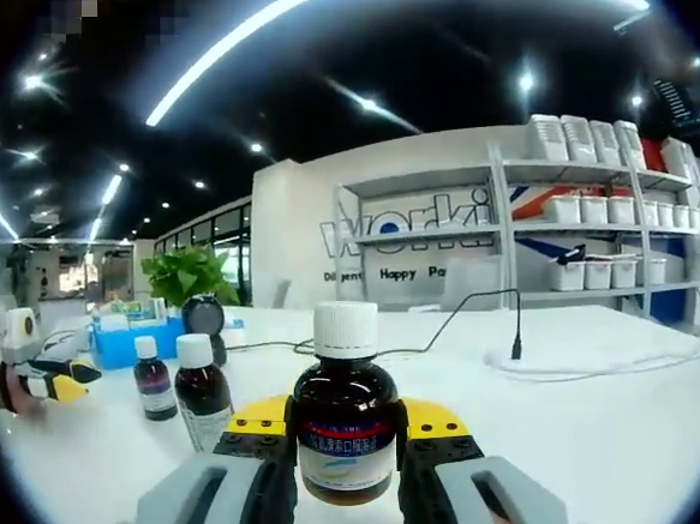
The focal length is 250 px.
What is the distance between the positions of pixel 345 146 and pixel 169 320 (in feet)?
10.59

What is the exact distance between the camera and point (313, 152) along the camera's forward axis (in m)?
3.36

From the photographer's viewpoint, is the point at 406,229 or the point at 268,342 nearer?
the point at 268,342

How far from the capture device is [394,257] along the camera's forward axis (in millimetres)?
2728

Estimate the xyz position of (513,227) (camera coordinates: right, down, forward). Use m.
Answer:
(1.271, -0.292, 1.687)

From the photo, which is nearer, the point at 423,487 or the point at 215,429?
the point at 423,487

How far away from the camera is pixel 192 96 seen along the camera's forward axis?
6.095ft

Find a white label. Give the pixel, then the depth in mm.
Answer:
(209,431), 142 mm

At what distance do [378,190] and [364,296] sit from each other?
118.4cm

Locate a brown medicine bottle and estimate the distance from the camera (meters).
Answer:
(345, 432), 0.078 meters

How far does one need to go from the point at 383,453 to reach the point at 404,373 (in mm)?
306

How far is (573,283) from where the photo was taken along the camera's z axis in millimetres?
1428

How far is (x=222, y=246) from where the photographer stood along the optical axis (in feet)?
15.38

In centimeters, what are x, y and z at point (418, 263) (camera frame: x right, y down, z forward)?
(71.7, 0.9, 260.7)

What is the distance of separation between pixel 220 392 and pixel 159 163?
4.27 m

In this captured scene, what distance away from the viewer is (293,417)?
0.09 meters

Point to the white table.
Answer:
[609,425]

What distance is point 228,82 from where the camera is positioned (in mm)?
1825

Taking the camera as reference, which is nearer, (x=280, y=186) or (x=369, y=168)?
(x=369, y=168)

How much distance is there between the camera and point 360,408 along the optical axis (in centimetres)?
8.1
